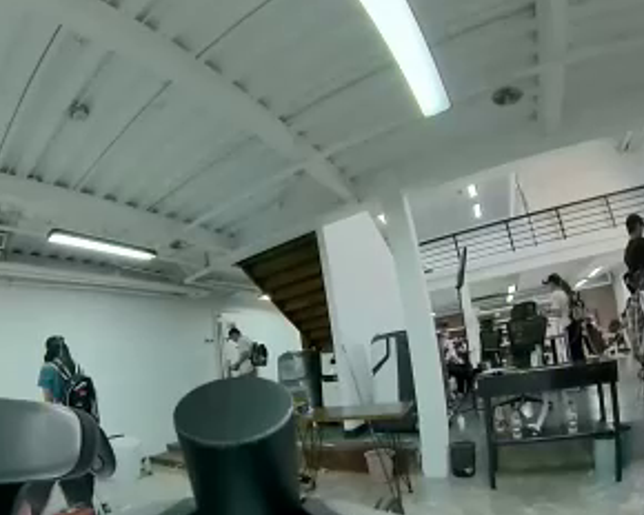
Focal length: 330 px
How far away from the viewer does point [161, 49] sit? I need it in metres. 1.618
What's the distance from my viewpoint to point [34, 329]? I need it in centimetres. 316.2
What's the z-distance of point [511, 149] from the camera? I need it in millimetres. 2994
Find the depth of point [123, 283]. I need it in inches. 161.6
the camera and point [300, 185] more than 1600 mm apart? Yes.
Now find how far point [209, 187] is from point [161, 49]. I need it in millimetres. 1663
